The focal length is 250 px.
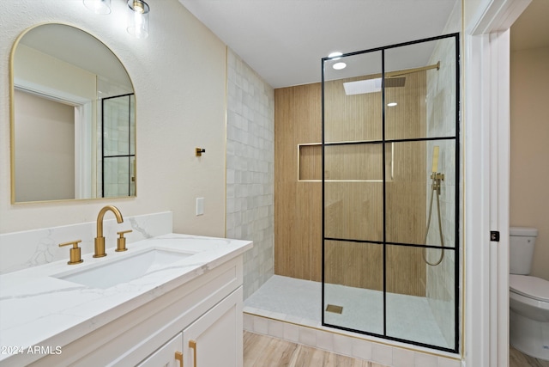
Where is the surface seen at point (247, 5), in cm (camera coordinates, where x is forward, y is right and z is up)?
(170, -18, 119)

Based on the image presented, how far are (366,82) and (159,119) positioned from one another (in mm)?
1538

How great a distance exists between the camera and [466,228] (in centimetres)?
153

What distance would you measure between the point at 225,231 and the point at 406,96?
179 cm

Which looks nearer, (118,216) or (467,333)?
(118,216)

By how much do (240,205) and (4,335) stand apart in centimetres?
198

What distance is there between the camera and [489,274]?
4.58 ft

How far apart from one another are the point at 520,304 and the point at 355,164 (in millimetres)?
1513

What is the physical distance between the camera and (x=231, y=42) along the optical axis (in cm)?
217

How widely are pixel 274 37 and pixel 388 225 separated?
176 centimetres

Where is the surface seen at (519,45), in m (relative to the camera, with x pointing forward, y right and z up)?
(2.17, 2.09, 1.17)

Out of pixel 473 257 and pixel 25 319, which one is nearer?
pixel 25 319

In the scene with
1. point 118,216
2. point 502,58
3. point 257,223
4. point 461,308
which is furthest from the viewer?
point 257,223

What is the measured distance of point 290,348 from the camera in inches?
76.0

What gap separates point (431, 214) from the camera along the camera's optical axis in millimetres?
1875

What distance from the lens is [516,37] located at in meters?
2.05

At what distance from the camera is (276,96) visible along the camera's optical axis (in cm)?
322

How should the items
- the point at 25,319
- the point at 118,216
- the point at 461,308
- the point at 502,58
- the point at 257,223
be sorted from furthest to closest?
the point at 257,223 → the point at 461,308 → the point at 502,58 → the point at 118,216 → the point at 25,319

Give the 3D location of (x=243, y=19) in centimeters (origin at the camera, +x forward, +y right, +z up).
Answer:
(185, -23, 119)

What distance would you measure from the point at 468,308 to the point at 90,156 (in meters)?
2.18

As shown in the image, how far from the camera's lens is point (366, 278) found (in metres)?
2.04

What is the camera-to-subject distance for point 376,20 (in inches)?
72.9

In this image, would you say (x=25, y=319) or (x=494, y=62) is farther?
(x=494, y=62)
